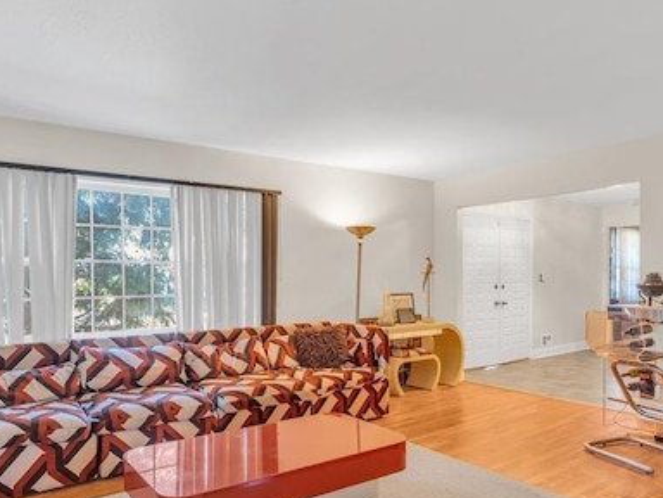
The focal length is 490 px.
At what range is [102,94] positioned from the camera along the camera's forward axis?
3.02m

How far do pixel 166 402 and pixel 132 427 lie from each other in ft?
0.84

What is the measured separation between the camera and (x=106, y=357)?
3348 mm

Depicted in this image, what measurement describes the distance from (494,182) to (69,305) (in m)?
4.40

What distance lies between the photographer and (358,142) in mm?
4326

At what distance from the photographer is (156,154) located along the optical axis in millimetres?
4095

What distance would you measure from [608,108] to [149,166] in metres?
3.45

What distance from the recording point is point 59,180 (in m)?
3.60

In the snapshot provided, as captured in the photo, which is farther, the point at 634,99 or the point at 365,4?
the point at 634,99

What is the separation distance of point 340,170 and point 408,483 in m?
3.35

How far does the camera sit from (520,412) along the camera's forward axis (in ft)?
14.5

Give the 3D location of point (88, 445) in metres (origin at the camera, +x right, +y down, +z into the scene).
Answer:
(-1.43, 1.16, 2.76)

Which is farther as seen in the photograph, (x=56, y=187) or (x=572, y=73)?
(x=56, y=187)

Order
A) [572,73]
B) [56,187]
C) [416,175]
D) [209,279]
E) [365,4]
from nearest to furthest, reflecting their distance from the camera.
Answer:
[365,4] → [572,73] → [56,187] → [209,279] → [416,175]

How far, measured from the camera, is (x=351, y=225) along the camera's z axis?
17.6 ft

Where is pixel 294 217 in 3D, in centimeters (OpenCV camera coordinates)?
(-39, -31, 496)

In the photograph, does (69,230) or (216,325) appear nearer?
(69,230)

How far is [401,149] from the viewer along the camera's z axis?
4597 millimetres

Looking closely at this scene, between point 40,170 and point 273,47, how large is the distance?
85.3 inches

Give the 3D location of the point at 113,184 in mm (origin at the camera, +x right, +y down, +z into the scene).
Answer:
(-1808, -529, 3964)

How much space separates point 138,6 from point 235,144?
229 cm

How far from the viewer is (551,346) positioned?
724cm

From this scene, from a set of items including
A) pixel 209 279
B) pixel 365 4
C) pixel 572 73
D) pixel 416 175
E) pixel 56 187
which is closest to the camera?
pixel 365 4
